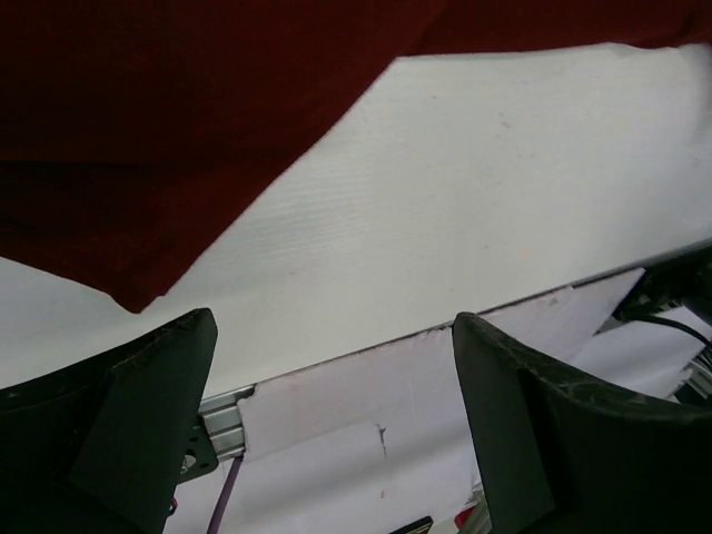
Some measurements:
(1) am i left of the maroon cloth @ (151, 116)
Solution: No.
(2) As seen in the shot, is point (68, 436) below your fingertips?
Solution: Yes.
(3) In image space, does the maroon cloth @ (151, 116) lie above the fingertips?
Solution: Yes.
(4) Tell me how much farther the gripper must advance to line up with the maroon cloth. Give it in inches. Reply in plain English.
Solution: In the gripper's forward direction, the gap from the tips to the maroon cloth measures 2.1 inches.
